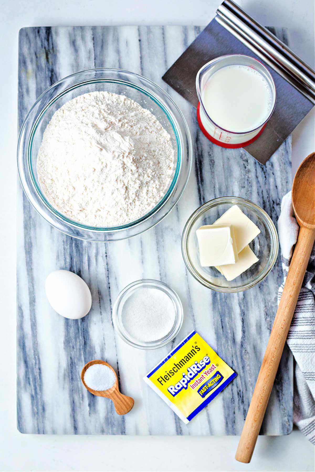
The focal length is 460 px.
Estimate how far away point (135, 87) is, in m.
0.480
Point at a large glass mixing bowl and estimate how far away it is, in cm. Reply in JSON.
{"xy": [118, 87], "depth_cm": 48.1}
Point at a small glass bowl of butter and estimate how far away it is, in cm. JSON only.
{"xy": [249, 254], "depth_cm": 48.6}
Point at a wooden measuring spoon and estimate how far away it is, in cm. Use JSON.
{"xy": [111, 392], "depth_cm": 49.1}
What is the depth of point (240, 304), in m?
0.502
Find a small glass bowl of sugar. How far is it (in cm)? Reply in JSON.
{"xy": [147, 314], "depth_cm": 50.2}
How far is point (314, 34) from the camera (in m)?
0.528
